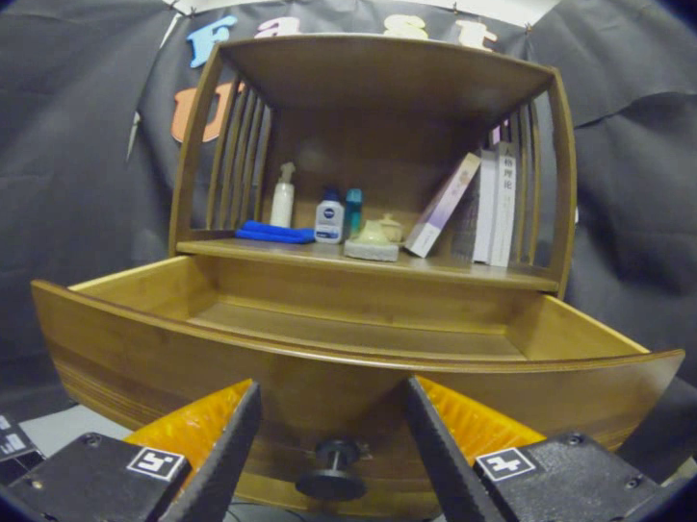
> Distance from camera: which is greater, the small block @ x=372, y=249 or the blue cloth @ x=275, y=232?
blue cloth
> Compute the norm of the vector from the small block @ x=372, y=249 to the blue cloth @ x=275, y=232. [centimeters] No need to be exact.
25
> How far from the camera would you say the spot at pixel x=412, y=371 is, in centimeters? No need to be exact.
14
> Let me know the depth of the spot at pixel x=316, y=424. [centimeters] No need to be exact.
15
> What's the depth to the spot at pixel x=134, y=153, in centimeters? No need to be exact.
98
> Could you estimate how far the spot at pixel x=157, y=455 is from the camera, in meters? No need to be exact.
0.06
